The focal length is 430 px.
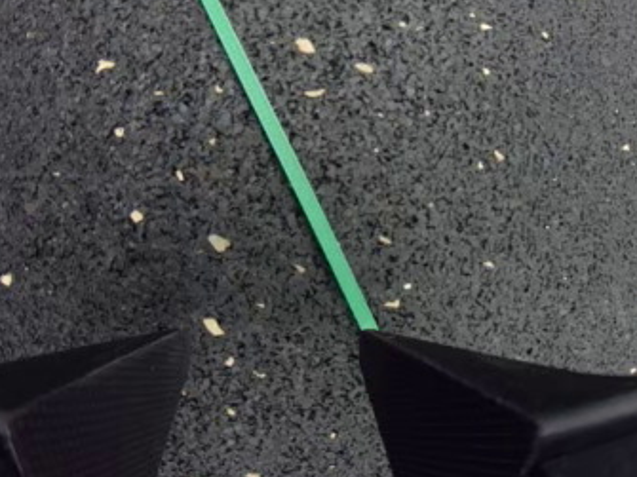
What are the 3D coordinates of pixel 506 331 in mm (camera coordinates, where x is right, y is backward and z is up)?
(70, -147, -34)

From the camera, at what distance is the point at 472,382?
0.209 ft

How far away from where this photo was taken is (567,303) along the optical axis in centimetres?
15.1

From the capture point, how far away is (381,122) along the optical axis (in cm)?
13.1

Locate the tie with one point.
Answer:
[270, 132]

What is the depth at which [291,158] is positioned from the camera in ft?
0.417

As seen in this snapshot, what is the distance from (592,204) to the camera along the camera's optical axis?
0.149 meters

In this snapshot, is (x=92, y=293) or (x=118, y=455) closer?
(x=118, y=455)

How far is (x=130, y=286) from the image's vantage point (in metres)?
0.123

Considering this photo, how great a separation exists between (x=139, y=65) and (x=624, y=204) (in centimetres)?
19.5

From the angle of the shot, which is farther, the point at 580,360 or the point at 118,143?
the point at 580,360

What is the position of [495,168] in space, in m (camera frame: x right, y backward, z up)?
(0.061, -0.140, 0.024)

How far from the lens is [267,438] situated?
0.135 metres

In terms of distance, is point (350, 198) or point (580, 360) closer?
point (350, 198)

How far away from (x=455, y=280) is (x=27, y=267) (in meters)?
0.141

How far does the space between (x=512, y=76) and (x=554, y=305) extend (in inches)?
3.43

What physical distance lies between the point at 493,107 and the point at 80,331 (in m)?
0.157

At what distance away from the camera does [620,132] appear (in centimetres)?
15.0
